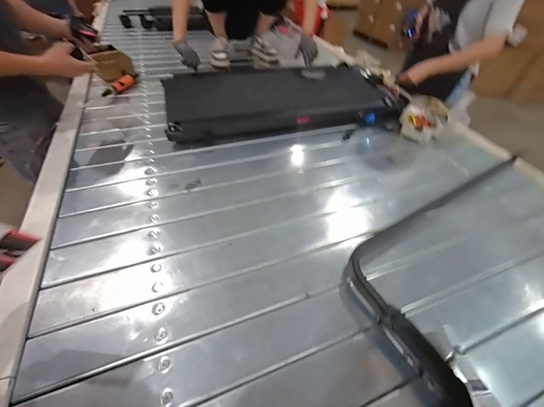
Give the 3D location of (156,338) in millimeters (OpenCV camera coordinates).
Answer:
(-219, 257, 468)

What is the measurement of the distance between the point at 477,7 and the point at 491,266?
1096 mm

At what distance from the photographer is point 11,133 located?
0.880m

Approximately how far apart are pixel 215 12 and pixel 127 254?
149.3 cm

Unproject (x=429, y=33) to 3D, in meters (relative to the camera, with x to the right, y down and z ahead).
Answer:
(0.757, -0.818, 1.186)

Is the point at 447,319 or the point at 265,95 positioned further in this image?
the point at 265,95

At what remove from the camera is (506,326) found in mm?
533

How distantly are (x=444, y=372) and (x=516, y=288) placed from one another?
13.35 inches

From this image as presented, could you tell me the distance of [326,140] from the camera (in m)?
0.993

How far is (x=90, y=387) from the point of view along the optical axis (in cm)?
41.2

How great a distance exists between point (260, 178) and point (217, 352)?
508 mm

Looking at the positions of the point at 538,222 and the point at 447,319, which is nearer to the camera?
the point at 447,319

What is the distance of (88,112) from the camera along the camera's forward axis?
102.8 centimetres

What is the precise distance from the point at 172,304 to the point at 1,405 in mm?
276

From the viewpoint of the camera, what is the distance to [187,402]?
40.5 centimetres

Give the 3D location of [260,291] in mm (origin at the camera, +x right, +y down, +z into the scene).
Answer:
(-25, 191, 536)

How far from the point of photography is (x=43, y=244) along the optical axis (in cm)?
58.1

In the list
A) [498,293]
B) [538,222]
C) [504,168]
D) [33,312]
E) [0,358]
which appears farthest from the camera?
[504,168]

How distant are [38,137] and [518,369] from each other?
5.047 ft

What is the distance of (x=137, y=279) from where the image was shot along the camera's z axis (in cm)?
54.8

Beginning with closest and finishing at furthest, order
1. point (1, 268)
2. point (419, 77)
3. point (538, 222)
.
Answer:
point (1, 268) < point (538, 222) < point (419, 77)

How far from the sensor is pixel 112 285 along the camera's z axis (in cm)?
53.4
